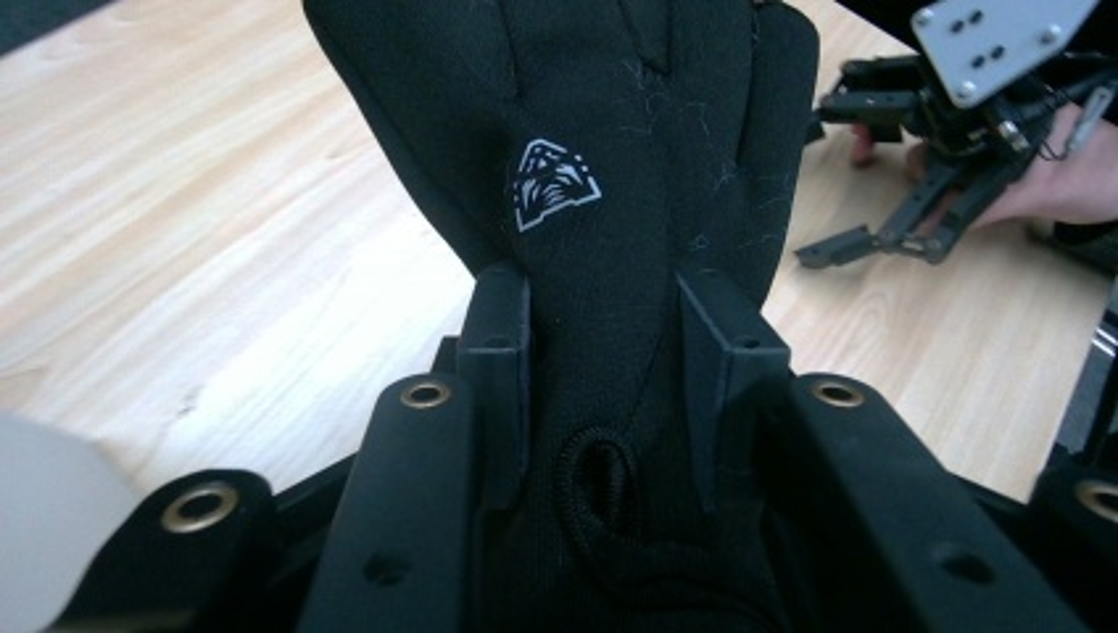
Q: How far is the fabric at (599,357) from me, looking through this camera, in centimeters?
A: Approximately 9.7 centimeters.
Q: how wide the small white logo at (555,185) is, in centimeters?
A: Approximately 1.5 centimeters.
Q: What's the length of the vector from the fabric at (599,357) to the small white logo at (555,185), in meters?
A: Approximately 0.032 meters.
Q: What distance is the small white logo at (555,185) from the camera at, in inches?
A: Approximately 4.1 inches.
